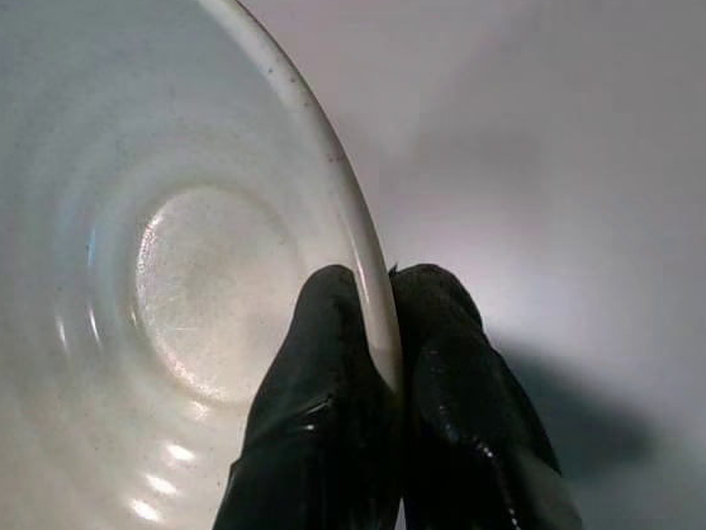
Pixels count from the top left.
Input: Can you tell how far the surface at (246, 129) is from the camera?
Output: roughly 11.4 centimetres
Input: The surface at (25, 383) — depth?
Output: roughly 15.4 centimetres
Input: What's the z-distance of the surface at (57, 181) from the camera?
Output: roughly 14.3 centimetres
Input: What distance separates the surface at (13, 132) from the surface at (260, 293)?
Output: roughly 7.9 centimetres
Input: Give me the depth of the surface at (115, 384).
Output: roughly 15.5 centimetres
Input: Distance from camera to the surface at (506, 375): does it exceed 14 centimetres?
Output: nope
